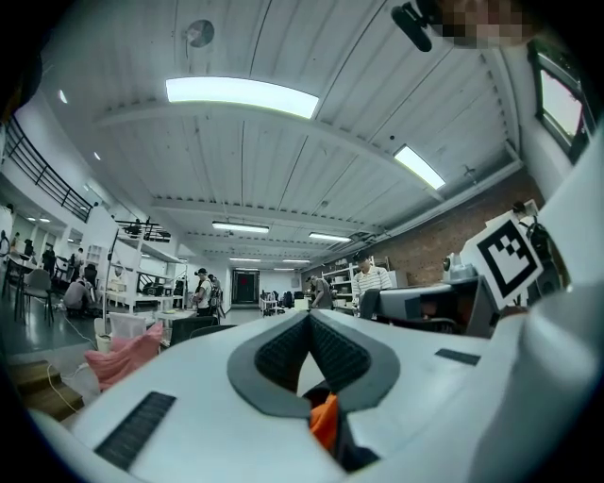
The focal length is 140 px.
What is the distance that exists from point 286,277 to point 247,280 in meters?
1.529

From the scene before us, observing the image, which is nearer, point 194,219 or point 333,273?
point 194,219

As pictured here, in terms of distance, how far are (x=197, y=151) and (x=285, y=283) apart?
454.2cm

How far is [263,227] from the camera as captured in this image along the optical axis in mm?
2958

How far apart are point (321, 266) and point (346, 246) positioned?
1143 millimetres

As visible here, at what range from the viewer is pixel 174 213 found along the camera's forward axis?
2693 mm

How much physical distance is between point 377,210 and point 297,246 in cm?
271.6

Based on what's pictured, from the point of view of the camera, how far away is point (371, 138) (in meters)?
1.437

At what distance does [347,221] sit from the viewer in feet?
11.680

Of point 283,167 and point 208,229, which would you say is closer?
point 283,167

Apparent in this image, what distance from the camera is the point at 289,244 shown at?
4.725 m

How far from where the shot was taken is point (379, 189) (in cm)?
235.5

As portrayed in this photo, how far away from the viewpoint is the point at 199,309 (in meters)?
2.153

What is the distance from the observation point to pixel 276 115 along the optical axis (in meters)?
1.051

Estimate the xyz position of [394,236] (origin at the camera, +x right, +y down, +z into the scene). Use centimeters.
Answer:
(254.1, -9.4, 358.1)

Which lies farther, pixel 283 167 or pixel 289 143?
pixel 283 167

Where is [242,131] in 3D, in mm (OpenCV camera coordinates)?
(-703, -1239, 1327)
